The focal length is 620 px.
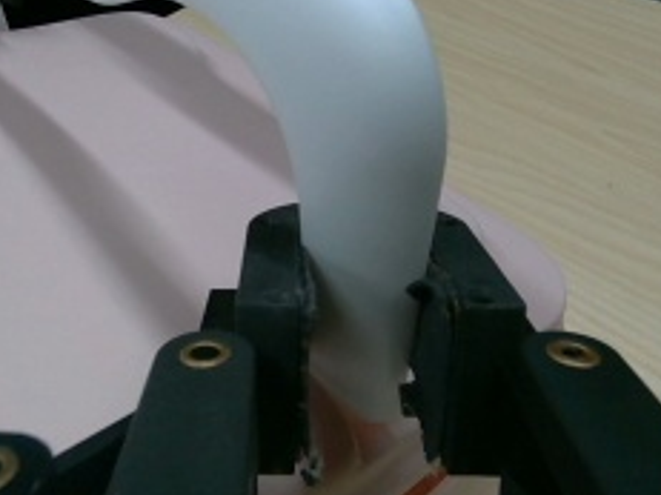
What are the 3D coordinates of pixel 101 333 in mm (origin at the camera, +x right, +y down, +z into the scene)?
(-41, 15, 109)

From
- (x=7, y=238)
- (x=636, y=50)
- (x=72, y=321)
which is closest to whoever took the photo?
(x=72, y=321)

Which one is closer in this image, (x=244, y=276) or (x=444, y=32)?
(x=244, y=276)

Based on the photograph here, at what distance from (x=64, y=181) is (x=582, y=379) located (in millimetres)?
135

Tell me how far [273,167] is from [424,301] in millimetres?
97

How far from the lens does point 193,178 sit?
0.165m

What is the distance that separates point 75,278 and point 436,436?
79mm

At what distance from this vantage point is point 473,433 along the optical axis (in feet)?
0.261

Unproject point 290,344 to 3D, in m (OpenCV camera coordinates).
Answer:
(-0.005, 0.012, 0.075)

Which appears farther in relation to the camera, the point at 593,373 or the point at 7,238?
the point at 7,238

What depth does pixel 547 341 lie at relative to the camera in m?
0.075

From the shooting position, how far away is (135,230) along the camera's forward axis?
143 mm

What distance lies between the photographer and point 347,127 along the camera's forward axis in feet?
0.242

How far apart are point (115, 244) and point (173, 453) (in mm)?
90

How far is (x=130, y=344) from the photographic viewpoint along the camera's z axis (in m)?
0.107

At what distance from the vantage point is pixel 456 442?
0.080m

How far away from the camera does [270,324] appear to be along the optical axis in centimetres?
7.4

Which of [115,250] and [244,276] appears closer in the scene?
[244,276]

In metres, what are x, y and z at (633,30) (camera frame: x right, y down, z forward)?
(0.231, -0.167, 0.479)

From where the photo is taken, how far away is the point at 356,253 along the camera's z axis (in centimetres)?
8.4

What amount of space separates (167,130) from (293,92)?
4.49 inches

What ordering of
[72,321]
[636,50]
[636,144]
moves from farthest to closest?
1. [636,50]
2. [636,144]
3. [72,321]

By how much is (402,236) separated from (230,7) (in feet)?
0.119
